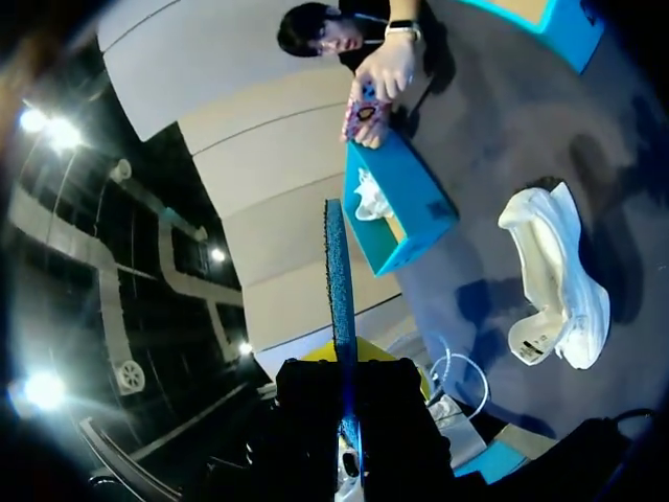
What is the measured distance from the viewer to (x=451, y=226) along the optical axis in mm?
473

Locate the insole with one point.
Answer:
(337, 302)

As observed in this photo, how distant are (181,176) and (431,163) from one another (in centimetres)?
528.0

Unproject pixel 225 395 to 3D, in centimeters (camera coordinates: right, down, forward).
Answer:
(-317.6, 354.5, 414.5)

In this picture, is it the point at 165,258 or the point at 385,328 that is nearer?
the point at 385,328

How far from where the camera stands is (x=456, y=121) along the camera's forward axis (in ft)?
1.066

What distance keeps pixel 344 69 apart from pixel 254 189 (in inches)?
62.11

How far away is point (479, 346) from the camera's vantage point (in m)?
0.513

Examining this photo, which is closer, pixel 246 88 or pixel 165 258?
pixel 246 88

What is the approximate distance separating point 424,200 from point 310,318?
5.289ft

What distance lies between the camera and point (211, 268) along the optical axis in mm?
5245

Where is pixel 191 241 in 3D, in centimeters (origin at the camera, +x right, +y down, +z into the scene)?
(-412.9, -42.4, 469.1)

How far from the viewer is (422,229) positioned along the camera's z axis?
1.424 ft

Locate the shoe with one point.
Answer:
(555,281)

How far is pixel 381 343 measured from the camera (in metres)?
1.928

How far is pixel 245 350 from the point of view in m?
5.239

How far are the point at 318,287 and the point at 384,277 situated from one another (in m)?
0.619

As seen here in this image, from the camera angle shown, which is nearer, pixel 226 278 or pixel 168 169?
pixel 168 169

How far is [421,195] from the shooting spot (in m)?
0.458
